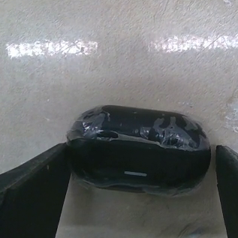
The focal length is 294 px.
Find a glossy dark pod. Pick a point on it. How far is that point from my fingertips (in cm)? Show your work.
Where the fingertips would meet: pixel (142, 152), depth ≈ 14.8 cm
Glossy dark pod: pixel (138, 158), depth ≈ 12.8 cm
Forward = object depth - fingertip depth = 12.8 - 14.8 = -2.0 cm
Right of the fingertips ≈ -0.1 cm
Down from the fingertips ≈ -0.1 cm
Distance = √(forward² + right² + down²) = √((-2.0)² + (-0.1)² + (-0.1)²) = 2.0 cm
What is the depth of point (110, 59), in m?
0.148
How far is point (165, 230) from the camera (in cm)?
15.5
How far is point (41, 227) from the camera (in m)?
0.109
